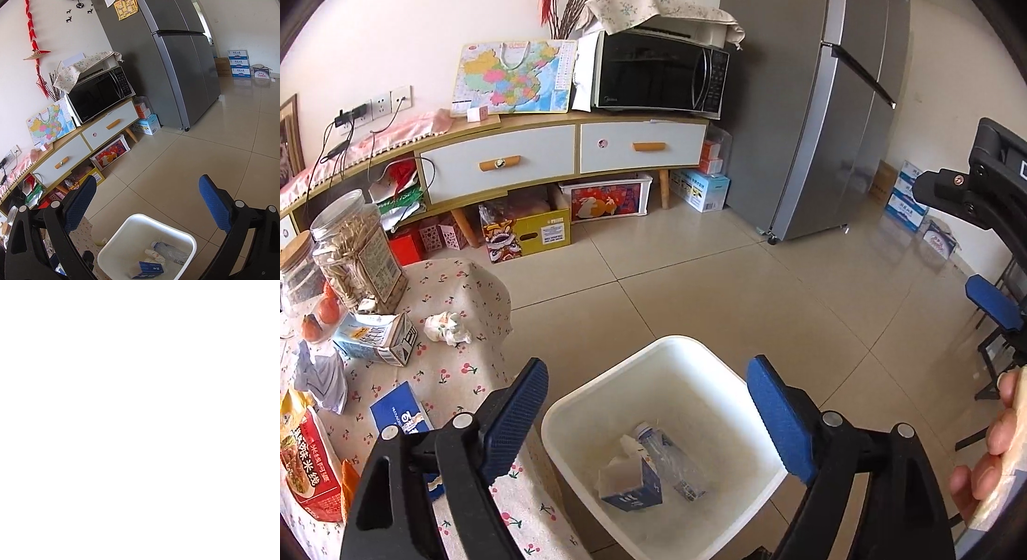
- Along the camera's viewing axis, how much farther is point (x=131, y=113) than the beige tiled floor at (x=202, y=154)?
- 11.7 in
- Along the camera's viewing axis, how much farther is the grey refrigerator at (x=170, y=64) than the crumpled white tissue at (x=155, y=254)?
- 15.7 in
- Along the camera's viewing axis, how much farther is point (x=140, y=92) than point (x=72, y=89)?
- 19.2 in
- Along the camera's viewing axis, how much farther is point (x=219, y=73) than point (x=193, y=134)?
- 43.6 in
